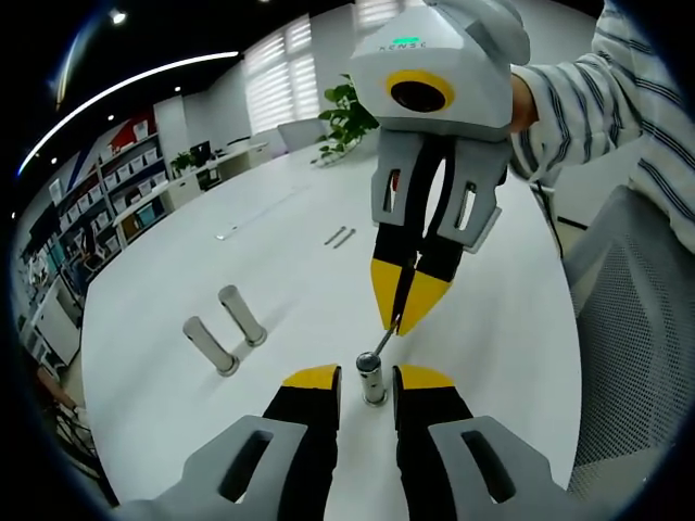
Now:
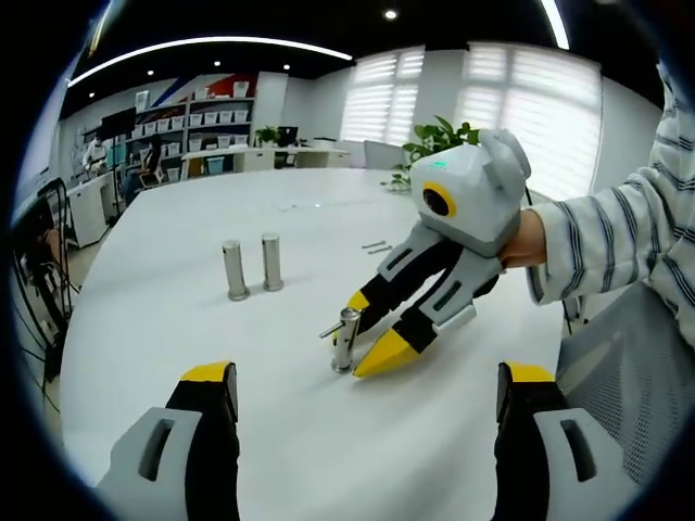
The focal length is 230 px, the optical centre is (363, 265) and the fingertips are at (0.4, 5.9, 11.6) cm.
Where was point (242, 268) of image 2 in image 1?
[214, 339]
